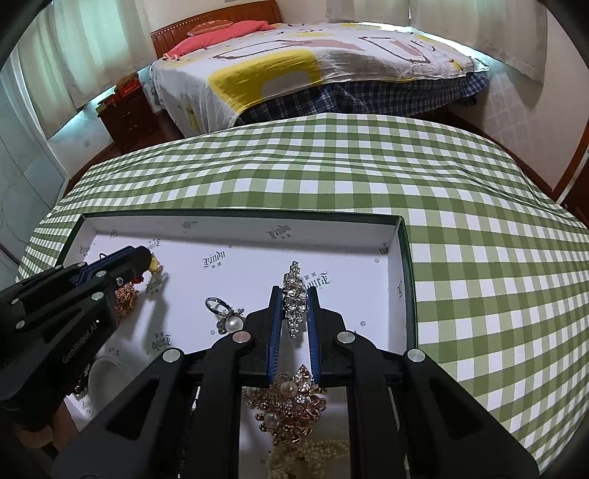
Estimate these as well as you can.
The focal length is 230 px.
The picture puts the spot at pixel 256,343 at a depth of 3 in.
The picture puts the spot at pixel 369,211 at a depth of 7 in.
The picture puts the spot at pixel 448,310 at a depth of 5 in.
